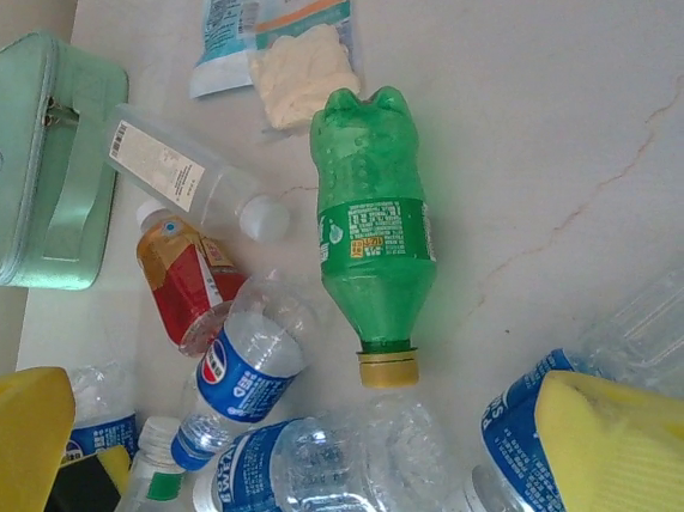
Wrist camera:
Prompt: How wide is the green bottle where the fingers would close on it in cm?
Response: 5.6

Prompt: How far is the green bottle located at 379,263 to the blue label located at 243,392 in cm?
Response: 11.8

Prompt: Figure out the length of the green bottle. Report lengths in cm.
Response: 14.8

